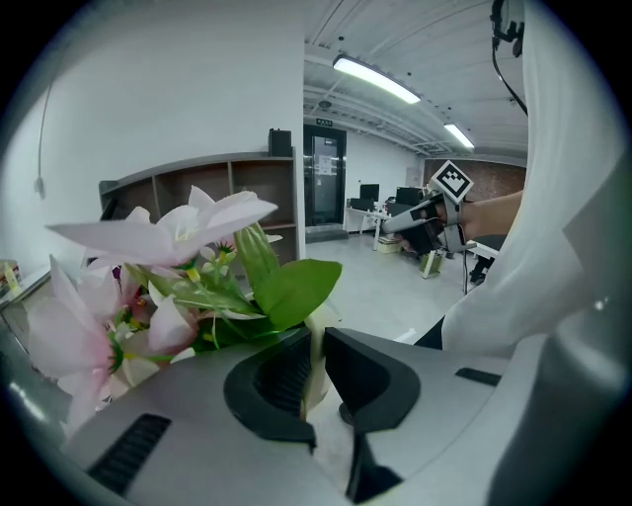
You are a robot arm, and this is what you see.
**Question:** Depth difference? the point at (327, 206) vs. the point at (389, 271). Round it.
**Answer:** ~1.6m.

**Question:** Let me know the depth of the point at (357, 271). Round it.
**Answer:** ~2.3m.

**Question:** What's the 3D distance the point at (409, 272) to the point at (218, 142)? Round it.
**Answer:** ~2.7m.

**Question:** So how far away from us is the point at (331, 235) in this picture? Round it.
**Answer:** ~3.6m.

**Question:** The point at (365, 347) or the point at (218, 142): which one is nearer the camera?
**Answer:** The point at (365, 347).

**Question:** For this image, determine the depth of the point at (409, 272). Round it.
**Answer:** ~2.2m.

